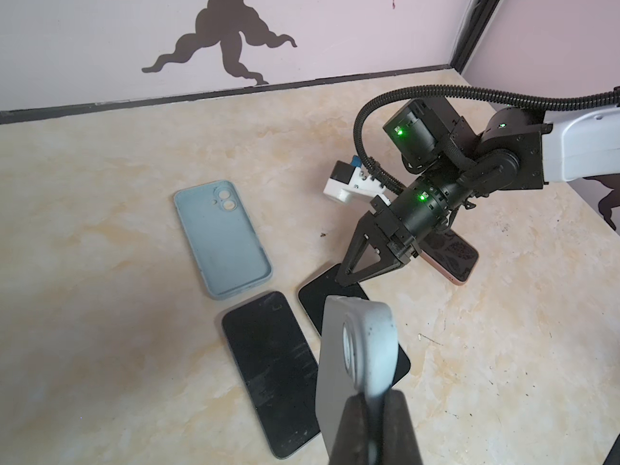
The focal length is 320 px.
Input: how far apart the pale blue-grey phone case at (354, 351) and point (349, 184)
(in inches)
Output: 12.6
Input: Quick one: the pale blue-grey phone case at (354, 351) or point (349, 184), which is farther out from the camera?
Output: point (349, 184)
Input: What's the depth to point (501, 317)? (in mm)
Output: 416
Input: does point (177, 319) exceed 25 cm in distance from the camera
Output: yes
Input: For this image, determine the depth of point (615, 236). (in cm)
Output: 54.5
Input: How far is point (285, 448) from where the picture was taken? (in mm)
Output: 310
